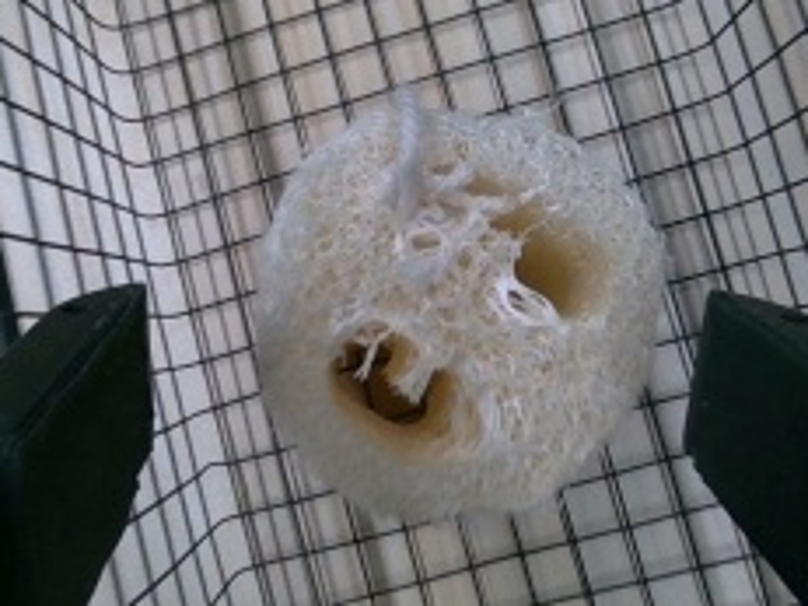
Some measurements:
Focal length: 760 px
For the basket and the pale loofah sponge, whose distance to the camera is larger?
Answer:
basket
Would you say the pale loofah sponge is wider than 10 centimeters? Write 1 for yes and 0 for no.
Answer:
0
